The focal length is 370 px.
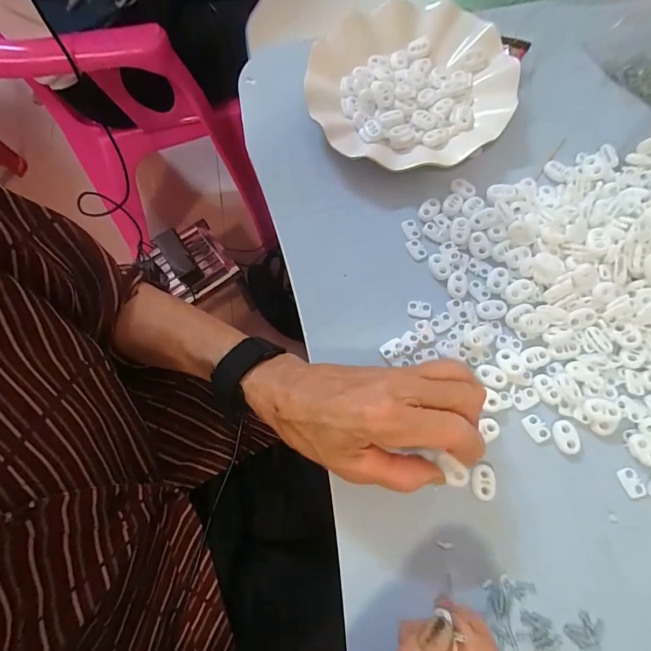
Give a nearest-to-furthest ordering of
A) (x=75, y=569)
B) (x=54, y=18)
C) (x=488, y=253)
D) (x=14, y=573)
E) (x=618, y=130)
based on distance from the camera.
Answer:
(x=14, y=573) → (x=75, y=569) → (x=488, y=253) → (x=618, y=130) → (x=54, y=18)

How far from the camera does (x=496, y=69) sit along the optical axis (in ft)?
1.12

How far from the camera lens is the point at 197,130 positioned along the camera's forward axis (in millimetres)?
782

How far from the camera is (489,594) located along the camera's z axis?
0.23 metres

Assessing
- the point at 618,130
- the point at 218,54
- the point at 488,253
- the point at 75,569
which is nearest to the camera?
the point at 75,569

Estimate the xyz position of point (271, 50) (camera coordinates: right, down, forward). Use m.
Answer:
(-0.056, -0.273, 0.370)

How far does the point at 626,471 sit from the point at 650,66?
34.4cm

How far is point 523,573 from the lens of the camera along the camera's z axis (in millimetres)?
235

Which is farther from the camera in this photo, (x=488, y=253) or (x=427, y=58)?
(x=427, y=58)

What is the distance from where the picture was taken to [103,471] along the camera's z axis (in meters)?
0.25

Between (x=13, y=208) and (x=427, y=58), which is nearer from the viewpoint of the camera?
(x=13, y=208)

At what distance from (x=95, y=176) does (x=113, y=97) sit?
13.41 inches

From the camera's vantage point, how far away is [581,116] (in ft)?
1.14

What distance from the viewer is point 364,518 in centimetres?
25.0

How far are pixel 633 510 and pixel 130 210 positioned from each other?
1145 millimetres

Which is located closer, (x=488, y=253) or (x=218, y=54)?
(x=488, y=253)

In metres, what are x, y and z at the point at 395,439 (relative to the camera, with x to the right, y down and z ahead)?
(0.036, 0.060, 0.195)

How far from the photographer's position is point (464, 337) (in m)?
0.28

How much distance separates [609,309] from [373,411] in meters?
0.21

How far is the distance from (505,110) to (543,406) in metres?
0.25

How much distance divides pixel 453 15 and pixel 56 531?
1.687 ft

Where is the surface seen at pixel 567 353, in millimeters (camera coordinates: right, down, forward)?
(175, 21, 279)

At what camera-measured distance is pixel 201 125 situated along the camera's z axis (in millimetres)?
767
